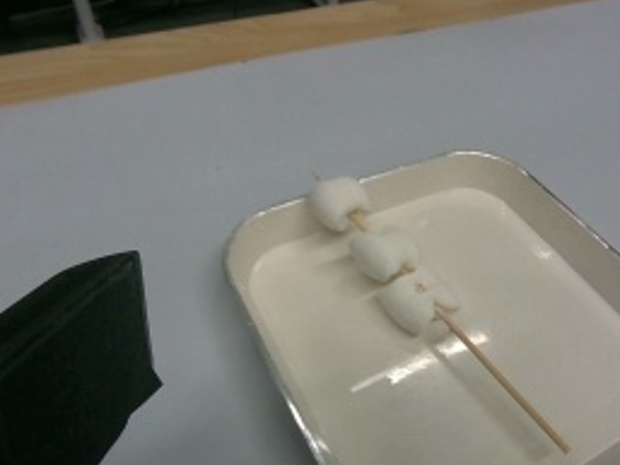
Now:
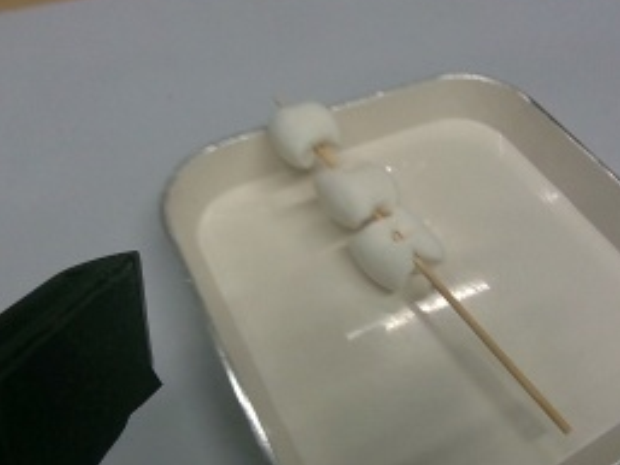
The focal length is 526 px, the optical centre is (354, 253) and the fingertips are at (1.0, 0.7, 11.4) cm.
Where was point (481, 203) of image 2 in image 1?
[488, 260]
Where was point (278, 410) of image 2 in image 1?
[323, 432]
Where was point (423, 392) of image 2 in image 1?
[444, 419]
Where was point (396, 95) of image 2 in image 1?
[414, 168]
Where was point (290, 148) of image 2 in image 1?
[329, 214]
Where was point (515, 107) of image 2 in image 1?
[515, 179]
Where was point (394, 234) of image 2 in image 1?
[417, 287]
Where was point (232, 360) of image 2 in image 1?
[289, 391]
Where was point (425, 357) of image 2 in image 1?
[445, 390]
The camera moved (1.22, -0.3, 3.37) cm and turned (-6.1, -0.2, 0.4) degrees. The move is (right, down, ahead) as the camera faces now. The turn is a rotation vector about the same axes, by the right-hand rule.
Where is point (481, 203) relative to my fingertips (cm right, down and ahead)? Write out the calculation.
Same point in image 1: (488, 260)
Lens distortion: small
With the camera's turn undone = (488, 260) rotated by (6.1, 0.2, -0.4) degrees = (490, 203)
Shift in x = 490 - 481 = 9 px, too small to triangulate
Estimated depth ~ 20.1 cm
Right of the camera = (x - centre x) * depth / focal length = (481 - 354) * 20.1 / 526 = 4.9 cm
Down from the camera = (y - centre y) * depth / focal length = (203 - 253) * 20.1 / 526 = -1.9 cm
Offset = (right, down, depth) - fingertips = (4.9, -1.9, 20.1) - (1.0, 0.7, 11.4) = (3.9, -2.6, 8.7) cm
If I closed now, would that point be between the fingertips? no
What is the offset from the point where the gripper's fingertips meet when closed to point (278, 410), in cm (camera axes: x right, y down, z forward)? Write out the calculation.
Same point in image 1: (323, 432)
Lens distortion: small
With the camera's turn undone = (323, 432) rotated by (6.1, 0.2, -0.4) degrees = (327, 372)
Shift in x = 327 - 278 = 49 px
Pixels from centre = 327 - 354 = -27 px
Depth = (focal length * move right - pixels from centre * move ahead) / shift = (526 * 1.22 - (-27) * 3.37) / 49 = (641.72 - (-90.99)) / 49 = 732.71 / 49 = 15.0 cm
Right of the camera = (x - centre x) * depth / focal length = (278 - 354) * 15.0 / 526 = -2.2 cm
Down from the camera = (y - centre y) * depth / focal length = (410 - 253) * 15.0 / 526 = 4.5 cm
Offset = (right, down, depth) - fingertips = (-2.2, 4.5, 15.0) - (1.0, 0.7, 11.4) = (-3.2, 3.8, 3.6) cm
If I closed now, would that point be between the fingertips? no
